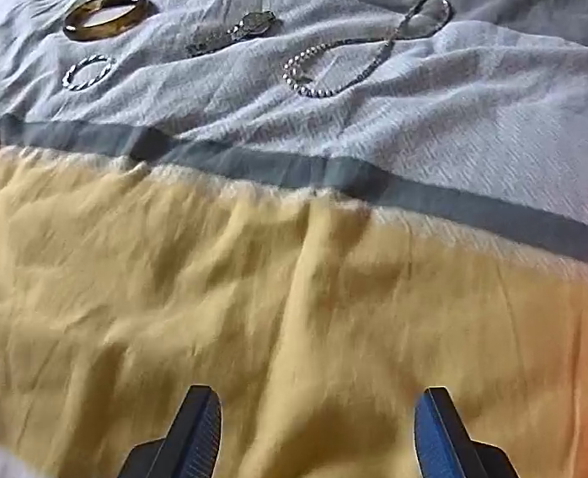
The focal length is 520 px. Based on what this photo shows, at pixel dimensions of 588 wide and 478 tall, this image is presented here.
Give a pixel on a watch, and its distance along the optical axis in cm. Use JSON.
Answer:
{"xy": [235, 31], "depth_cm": 36.3}

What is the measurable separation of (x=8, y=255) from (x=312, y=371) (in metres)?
0.176

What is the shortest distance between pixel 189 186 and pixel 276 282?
77mm

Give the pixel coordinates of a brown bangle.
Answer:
(109,14)

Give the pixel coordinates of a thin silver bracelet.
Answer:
(88, 73)

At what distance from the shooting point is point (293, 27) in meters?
0.363

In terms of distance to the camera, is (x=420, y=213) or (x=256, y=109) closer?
(x=420, y=213)

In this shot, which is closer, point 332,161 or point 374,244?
point 374,244

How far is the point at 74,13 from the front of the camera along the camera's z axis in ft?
1.335

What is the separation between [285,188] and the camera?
0.876 ft

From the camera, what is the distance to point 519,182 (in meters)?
0.260

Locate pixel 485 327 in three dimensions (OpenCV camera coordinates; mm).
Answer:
(84, 38, 215)

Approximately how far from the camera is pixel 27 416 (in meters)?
0.197

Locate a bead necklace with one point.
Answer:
(370, 51)

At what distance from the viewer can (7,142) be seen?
12.43 inches

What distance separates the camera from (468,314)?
219mm

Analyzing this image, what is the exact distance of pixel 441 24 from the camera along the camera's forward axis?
13.96 inches

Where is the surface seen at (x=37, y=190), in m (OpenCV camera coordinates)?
(-0.153, -0.030, 0.282)

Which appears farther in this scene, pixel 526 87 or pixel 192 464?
pixel 526 87

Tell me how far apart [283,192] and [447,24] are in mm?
202

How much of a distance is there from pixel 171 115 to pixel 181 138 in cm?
2.3
